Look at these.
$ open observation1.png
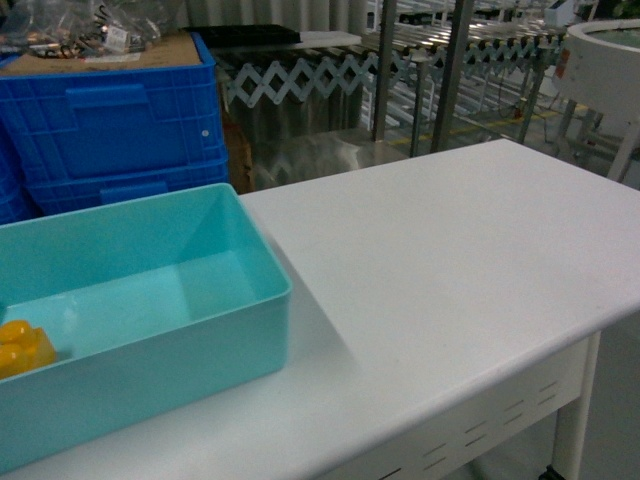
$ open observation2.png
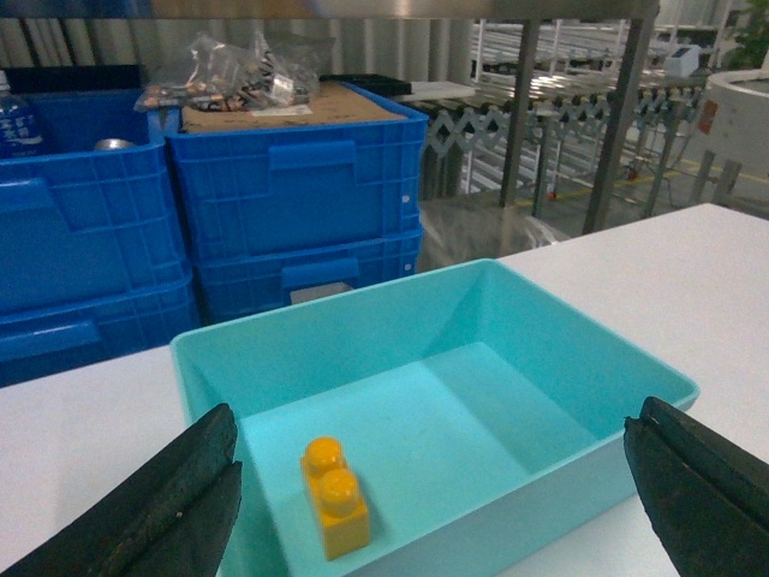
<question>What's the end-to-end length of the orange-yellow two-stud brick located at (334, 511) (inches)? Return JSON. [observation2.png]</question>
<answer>{"answer_in": 3}</answer>
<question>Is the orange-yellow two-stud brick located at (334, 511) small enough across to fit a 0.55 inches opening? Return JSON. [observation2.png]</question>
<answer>{"answer": false}</answer>
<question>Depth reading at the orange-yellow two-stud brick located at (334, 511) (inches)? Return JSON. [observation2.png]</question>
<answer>{"answer_in": 12}</answer>
